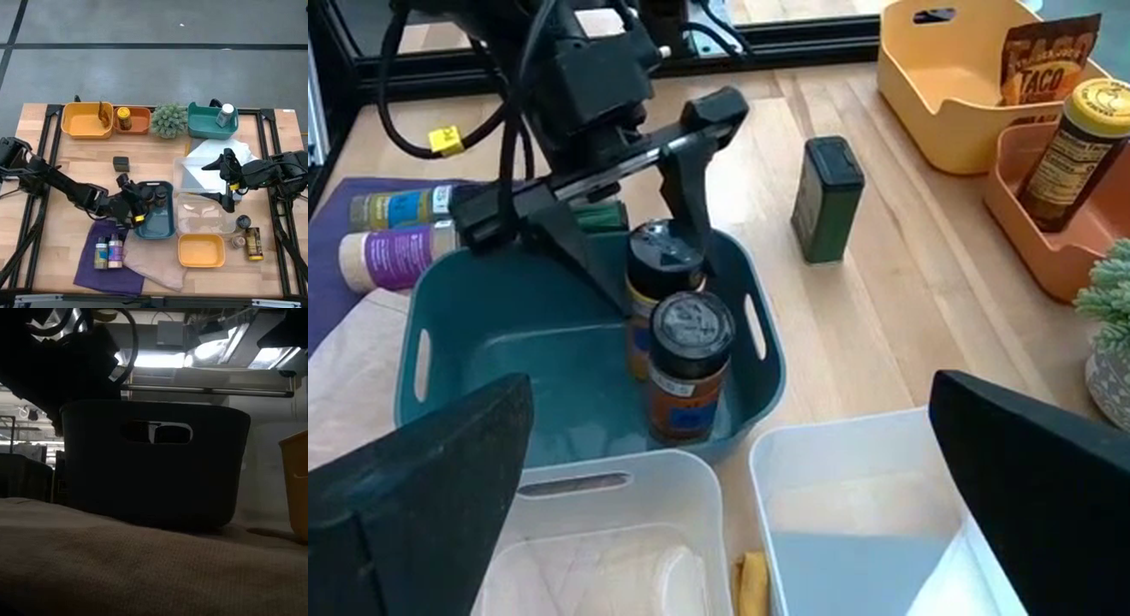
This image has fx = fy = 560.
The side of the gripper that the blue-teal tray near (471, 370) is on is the left.
